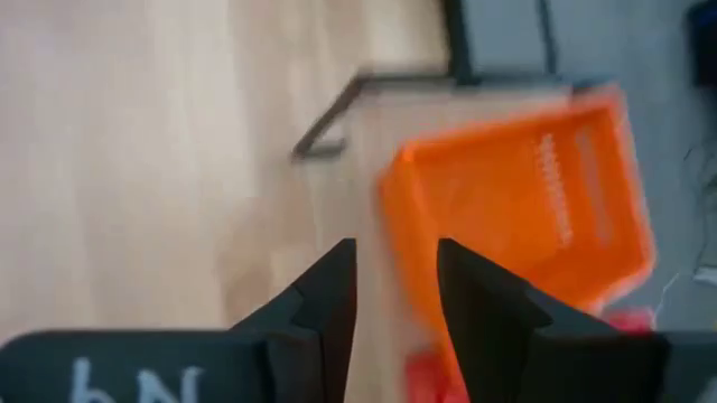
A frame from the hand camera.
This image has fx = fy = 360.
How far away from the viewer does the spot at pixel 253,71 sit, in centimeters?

From the lens, the spot at pixel 253,71 is about 34.6 centimeters away.

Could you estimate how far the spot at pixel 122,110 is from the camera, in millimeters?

The camera is separated from the spot at pixel 122,110 by 302 millimeters.

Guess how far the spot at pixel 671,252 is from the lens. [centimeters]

The spot at pixel 671,252 lies at roughly 126.2 centimeters from the camera.

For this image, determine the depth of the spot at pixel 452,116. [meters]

The distance from the camera to the spot at pixel 452,116 is 0.433 meters.

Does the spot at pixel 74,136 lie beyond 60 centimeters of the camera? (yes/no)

no

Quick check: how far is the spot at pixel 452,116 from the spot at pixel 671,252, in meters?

The spot at pixel 671,252 lies at a distance from the spot at pixel 452,116 of about 1.321 meters.

